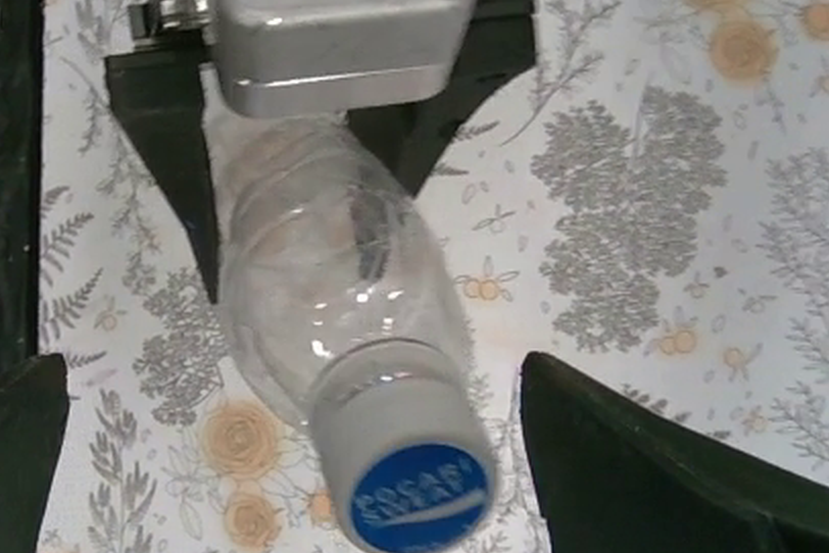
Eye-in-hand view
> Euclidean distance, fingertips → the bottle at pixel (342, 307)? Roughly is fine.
1 inch
